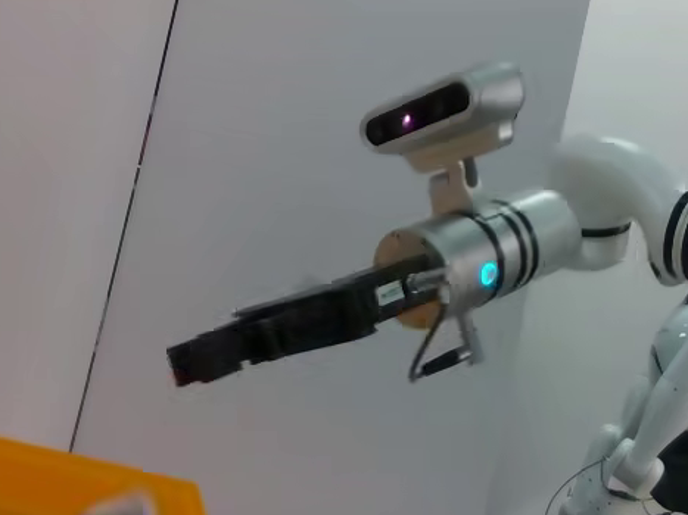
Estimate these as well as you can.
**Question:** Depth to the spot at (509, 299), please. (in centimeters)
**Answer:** ~82.4 centimeters.

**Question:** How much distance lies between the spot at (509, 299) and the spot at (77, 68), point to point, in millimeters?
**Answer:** ~422 millimeters.

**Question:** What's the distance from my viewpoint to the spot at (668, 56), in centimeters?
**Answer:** ~221.6 centimeters.

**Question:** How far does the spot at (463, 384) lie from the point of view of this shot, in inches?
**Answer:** ~32.4 inches.

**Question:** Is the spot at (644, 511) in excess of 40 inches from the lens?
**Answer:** Yes.

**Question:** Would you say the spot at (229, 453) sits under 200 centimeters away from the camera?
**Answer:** Yes.

